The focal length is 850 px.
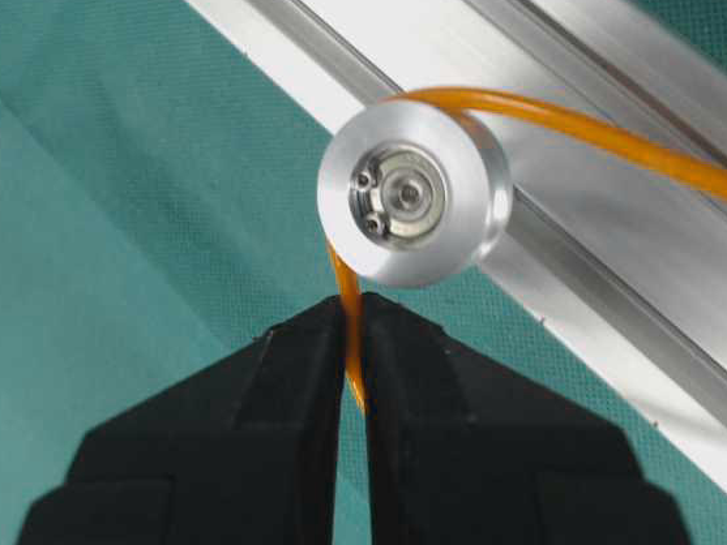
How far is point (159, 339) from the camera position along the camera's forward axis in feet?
0.892

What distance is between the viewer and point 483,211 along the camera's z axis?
13.6cm

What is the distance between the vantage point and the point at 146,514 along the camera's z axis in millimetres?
70

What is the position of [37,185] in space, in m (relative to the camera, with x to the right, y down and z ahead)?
(-0.108, -0.029, 0.280)

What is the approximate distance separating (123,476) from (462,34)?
0.135m

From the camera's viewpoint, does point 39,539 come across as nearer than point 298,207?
Yes

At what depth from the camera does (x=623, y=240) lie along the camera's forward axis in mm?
177

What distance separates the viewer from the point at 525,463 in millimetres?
78

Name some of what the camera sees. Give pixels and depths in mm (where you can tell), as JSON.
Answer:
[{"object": "silver shaft", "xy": [415, 194], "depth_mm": 144}, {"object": "rubber", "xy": [591, 132]}]

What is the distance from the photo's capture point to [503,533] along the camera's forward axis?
0.070m

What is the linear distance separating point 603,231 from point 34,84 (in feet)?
0.619

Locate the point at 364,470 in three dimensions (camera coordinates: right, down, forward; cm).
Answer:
(0.0, 5.8, 24.7)

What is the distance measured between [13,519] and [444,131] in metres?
0.267

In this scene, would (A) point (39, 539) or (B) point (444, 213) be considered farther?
(B) point (444, 213)

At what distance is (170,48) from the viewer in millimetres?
246

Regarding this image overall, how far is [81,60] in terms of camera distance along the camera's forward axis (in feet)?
0.857

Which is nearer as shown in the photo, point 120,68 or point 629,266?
point 629,266

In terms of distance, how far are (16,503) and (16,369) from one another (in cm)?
5.7
